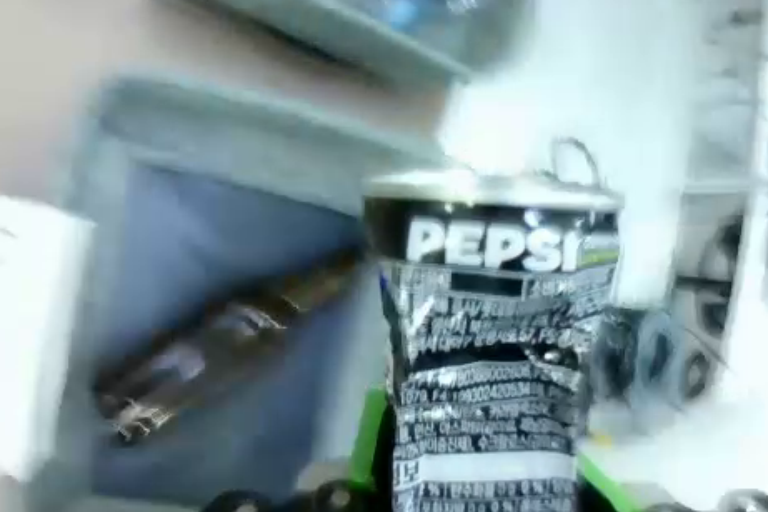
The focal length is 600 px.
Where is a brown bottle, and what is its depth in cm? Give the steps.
Pixel: (197, 359)
Edge pixels: (213, 303), (251, 364)
Size in pixels = sqrt((251 - 213)**2 + (364 - 303)**2) = 72 px
Physical size ~ 4.1 cm
Distance from the camera = focal length * physical size / size in pixels = 600 * 4.1 / 72 = 34.2 cm
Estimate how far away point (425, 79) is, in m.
0.362
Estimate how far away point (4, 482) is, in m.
0.300
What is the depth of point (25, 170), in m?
0.296
